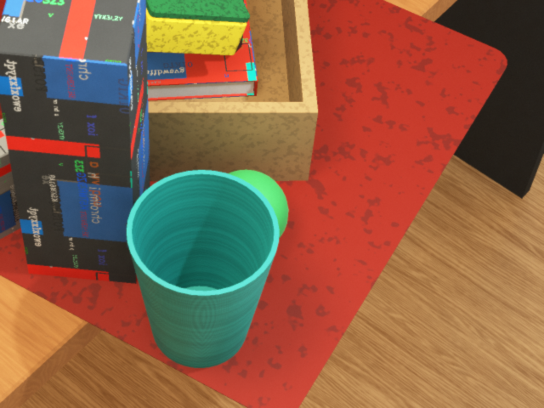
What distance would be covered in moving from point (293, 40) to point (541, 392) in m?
0.801

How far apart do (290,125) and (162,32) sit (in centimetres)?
10.6

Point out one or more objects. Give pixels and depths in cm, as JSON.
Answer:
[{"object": "cup", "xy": [201, 253], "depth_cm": 81.1}]

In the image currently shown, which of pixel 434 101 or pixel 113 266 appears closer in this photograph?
pixel 113 266

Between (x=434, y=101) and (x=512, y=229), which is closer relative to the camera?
(x=434, y=101)

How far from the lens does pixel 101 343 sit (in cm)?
155.0

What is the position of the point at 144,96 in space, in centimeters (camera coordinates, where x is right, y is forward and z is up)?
(-7.8, 76.8, 6.5)

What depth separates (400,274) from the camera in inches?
64.48

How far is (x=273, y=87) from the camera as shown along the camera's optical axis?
94.3cm

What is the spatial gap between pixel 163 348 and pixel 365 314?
82.3 centimetres

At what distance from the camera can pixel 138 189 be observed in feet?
2.600

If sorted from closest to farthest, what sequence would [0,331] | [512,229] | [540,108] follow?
[0,331], [540,108], [512,229]

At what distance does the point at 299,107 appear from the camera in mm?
838

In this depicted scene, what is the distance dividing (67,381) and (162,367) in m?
0.115

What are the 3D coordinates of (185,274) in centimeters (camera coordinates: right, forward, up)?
(-5.6, 82.3, -4.6)

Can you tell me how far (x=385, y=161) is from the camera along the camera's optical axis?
0.912m

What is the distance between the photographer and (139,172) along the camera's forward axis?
78.7 cm

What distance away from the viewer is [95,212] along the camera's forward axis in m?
0.774
